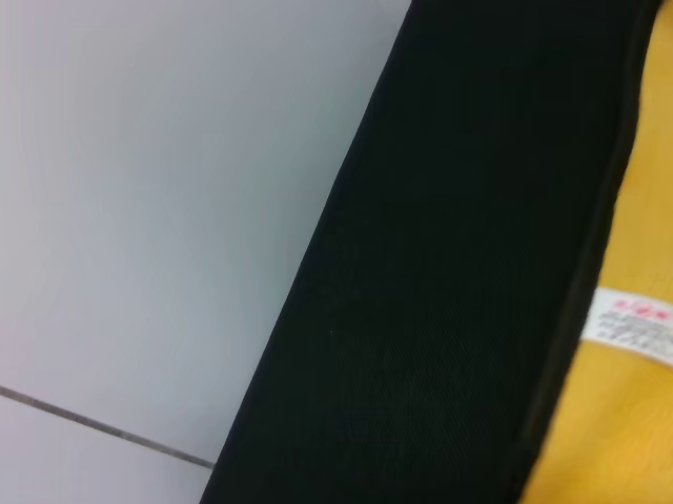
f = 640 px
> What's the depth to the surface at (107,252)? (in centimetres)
Roughly 34.1 cm from the viewpoint.
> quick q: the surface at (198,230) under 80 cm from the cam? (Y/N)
Y
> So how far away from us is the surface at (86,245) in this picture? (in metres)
It's about 0.335 m away.
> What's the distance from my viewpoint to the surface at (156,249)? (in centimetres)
The depth is 35.7 cm.
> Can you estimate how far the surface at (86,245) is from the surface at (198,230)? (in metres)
roughly 0.063 m
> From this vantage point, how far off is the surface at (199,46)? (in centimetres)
About 39.2 cm.
